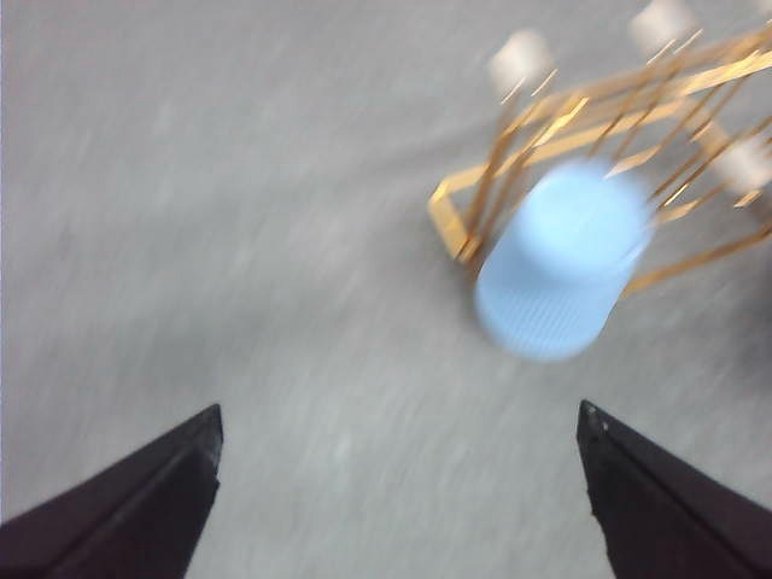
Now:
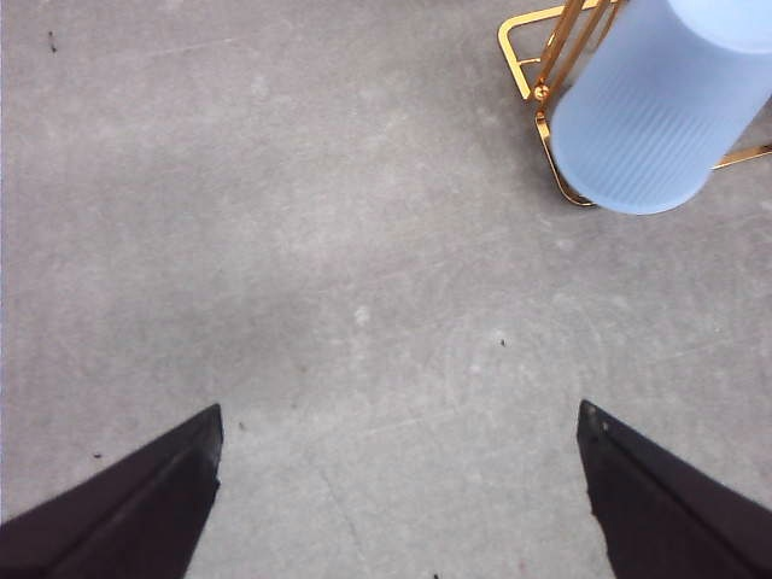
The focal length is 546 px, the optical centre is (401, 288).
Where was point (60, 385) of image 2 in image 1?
hidden
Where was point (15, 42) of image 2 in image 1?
[31, 228]
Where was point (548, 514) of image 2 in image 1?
out of view
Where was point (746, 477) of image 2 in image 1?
hidden
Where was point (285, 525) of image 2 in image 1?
out of view
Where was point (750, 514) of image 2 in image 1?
on the gripper
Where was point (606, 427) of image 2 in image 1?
on the gripper
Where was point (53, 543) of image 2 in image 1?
on the gripper
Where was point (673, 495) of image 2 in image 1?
on the gripper
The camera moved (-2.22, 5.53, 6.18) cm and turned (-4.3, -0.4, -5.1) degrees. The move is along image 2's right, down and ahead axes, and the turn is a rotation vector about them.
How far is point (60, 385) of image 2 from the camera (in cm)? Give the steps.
Same point in image 1: hidden, so can't triangulate
Estimated depth: about 29.2 cm
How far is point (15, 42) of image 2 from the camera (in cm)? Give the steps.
Same point in image 1: (31, 228)
Lens distortion: small
Corrected for the turn = (31, 228) rotated by (4.3, 0.4, 5.1) degrees = (40, 154)
Shift in y = 154 - 42 = 112 px
Pixels from centre = 154 - 288 = -134 px
Depth = (focal length * move down - pixels from centre * move ahead) / shift = (546 * 5.53 - (-134) * 6.18) / 112 = (3019.38 - (-828.12)) / 112 = 3847.5 / 112 = 34.4 cm
